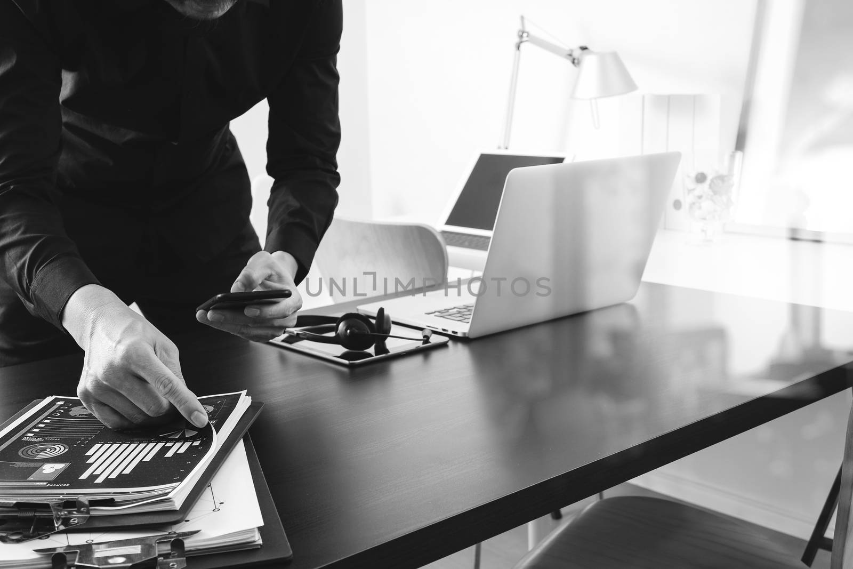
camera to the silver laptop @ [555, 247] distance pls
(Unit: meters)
Around 1.6 meters.
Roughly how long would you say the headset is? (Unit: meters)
I'd say 0.2 meters.
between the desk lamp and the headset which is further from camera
That would be the desk lamp.
